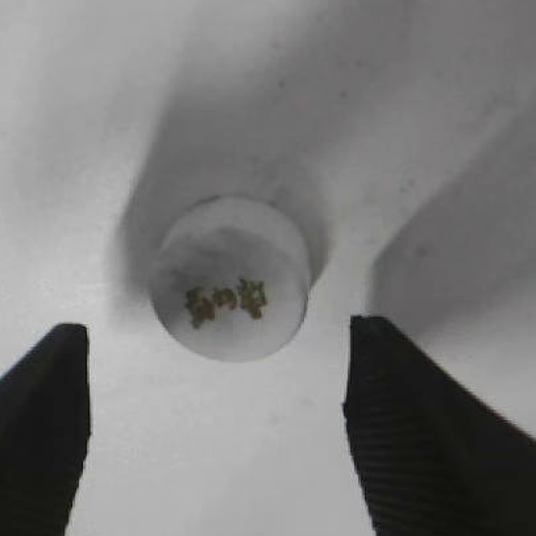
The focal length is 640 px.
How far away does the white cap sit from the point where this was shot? About 10.6 cm.
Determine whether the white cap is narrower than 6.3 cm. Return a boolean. True
